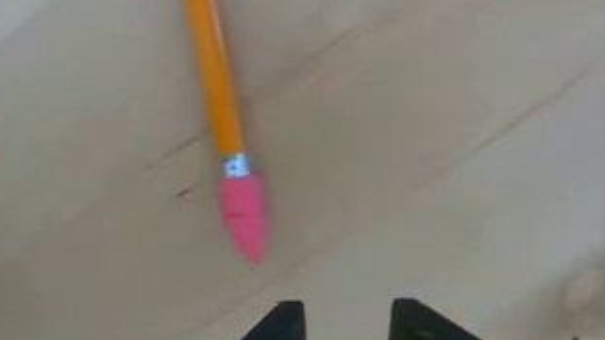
**How far away does the orange pencil seen at <208, 37> sit from the point where this was shot? Answer in millimeters.**
around 157 millimetres

**how far away is pixel <104, 204> from the camera in this shot
Answer in millimeters.**
around 165 millimetres

**At what distance from the camera does pixel <413, 97> appear? Answer in millimeters.**
around 170 millimetres

